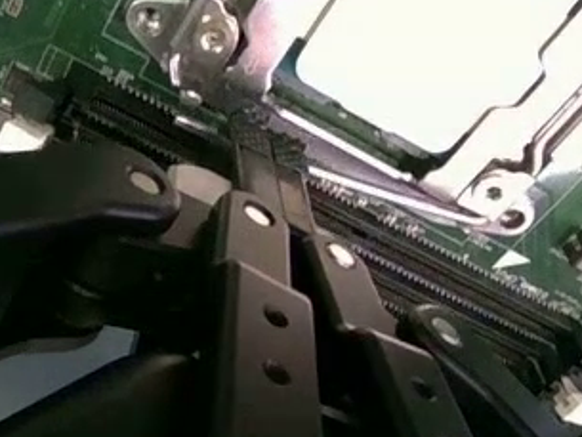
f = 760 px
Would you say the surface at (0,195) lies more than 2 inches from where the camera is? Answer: yes
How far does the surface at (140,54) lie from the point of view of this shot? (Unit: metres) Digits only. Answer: 0.154
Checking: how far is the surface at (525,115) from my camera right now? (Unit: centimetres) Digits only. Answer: 16.1
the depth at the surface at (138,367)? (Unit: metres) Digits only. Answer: 0.084
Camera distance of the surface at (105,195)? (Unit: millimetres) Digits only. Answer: 102
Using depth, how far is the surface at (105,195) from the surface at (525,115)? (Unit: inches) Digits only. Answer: 3.7
